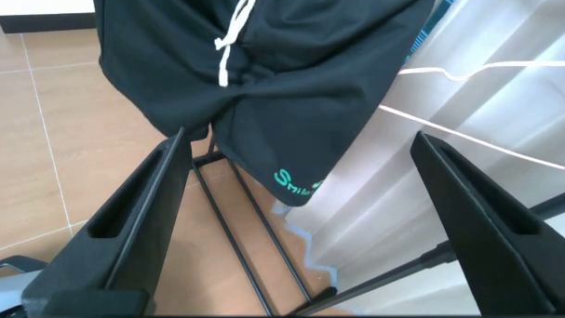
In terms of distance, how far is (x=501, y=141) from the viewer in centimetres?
58.9

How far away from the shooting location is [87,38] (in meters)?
1.554

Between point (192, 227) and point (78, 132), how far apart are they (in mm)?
634

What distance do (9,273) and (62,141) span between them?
617 mm

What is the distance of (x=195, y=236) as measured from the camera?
3.880 ft

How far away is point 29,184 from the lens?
1.061m

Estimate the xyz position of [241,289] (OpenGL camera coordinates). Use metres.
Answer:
(-0.155, -0.494, -1.129)

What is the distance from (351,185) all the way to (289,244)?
0.450 metres

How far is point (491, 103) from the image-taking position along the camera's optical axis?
0.577 meters

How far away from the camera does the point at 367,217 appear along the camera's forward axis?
0.904 metres

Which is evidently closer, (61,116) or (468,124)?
(468,124)

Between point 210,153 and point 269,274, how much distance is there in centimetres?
59.4

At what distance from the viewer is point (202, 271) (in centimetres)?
112.0

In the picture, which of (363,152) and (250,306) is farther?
(250,306)

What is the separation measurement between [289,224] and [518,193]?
0.886 metres

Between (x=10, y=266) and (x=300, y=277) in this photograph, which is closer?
(x=10, y=266)

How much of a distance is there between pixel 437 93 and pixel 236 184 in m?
0.942

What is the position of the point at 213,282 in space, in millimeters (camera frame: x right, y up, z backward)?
(-256, -459, -1110)

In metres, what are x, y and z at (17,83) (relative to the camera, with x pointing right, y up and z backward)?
(-1.156, 0.331, -1.268)

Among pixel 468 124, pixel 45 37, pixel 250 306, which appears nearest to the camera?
pixel 468 124

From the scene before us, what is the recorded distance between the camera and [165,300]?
102.0 cm

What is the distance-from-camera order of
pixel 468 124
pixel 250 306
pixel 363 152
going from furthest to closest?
pixel 250 306, pixel 363 152, pixel 468 124

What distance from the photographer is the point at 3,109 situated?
1182 mm
